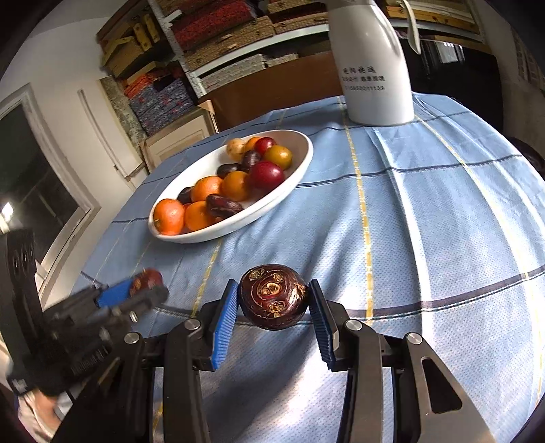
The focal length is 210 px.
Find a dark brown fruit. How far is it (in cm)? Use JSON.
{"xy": [273, 299], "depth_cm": 10.9}
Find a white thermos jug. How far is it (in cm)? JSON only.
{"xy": [375, 79], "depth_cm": 24.5}
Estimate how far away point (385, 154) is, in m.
0.239
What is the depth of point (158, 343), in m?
0.066
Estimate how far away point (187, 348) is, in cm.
6.0
